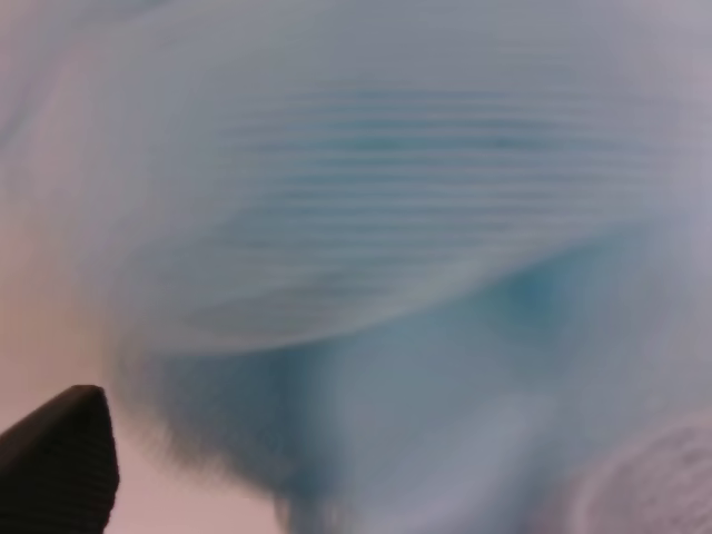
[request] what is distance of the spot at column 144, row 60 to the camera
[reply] 16.5 cm
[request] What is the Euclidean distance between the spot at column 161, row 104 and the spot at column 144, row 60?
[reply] 1.1 cm
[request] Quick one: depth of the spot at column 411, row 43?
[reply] 16.8 cm
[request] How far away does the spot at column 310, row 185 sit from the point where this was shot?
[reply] 17.5 cm
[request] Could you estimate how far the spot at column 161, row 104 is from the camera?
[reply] 16.8 cm
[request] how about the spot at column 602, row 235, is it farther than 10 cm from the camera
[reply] Yes
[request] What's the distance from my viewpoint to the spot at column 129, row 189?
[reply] 17.3 cm
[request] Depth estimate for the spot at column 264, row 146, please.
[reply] 17.1 cm
